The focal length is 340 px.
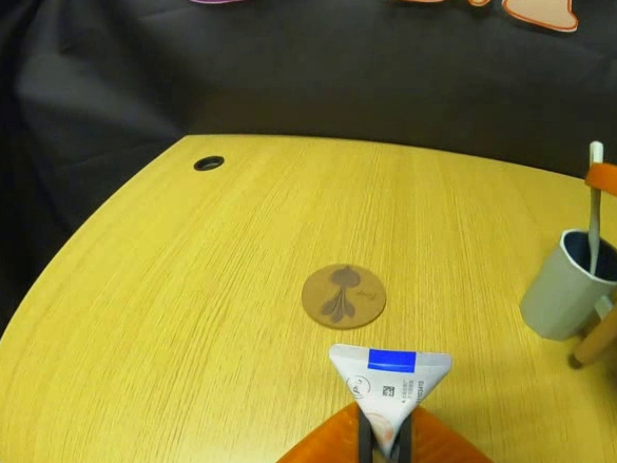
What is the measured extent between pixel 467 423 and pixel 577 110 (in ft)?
2.070

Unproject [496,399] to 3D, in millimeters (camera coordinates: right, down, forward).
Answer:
(155, 164, 223)

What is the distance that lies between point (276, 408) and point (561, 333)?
11.35 inches

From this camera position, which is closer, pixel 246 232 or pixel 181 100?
pixel 246 232

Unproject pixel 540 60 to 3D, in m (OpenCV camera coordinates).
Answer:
(0.365, -0.360, 0.412)

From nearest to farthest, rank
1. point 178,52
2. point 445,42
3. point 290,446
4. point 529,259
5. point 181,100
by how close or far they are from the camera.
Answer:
point 290,446
point 529,259
point 445,42
point 178,52
point 181,100

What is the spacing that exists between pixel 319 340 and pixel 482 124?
0.524 meters

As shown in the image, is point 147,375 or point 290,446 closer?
point 290,446

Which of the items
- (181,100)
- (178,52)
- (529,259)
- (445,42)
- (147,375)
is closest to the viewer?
(147,375)

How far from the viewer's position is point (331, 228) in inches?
16.86

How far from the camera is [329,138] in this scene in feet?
2.153

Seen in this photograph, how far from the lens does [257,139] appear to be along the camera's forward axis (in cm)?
66.1

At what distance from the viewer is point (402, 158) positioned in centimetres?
59.2

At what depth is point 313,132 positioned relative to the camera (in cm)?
62.7

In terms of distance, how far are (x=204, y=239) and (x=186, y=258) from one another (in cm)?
3.9

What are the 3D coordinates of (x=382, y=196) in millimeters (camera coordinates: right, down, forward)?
(107, -60, 488)

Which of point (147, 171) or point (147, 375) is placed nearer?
point (147, 375)

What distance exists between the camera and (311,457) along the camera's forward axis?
8.9 centimetres

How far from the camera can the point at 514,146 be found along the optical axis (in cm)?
55.2

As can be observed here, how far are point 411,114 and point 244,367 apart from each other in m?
0.534

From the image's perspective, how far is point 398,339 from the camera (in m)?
0.289

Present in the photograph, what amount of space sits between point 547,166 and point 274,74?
57.7 cm

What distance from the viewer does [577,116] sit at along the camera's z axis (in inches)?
17.96
